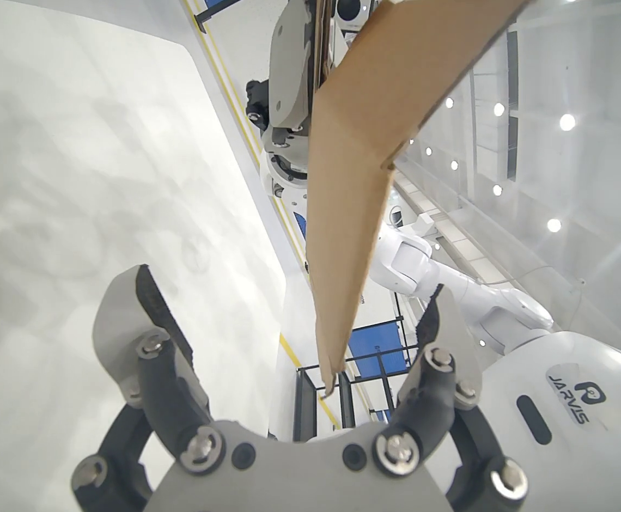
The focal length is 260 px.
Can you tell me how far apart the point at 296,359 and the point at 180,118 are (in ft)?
7.326

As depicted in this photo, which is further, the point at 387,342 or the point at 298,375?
the point at 387,342

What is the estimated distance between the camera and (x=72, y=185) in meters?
0.206

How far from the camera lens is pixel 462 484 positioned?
61 mm

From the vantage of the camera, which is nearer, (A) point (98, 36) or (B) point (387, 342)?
(A) point (98, 36)

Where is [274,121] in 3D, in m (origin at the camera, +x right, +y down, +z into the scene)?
(-0.021, -0.080, 0.158)

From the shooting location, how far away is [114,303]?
0.259 feet

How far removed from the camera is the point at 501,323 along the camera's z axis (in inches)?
20.75

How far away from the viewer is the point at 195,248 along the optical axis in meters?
0.365

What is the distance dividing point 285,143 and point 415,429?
0.187m

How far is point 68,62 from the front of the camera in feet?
0.753

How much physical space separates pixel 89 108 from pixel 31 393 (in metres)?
0.259

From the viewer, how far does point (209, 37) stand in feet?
7.873

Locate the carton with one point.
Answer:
(344, 188)

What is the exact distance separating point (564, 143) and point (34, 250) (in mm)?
4786

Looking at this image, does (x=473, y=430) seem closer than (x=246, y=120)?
Yes

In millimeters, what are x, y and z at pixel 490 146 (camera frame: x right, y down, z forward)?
(3067, -1862, 4509)

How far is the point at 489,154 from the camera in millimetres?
4570
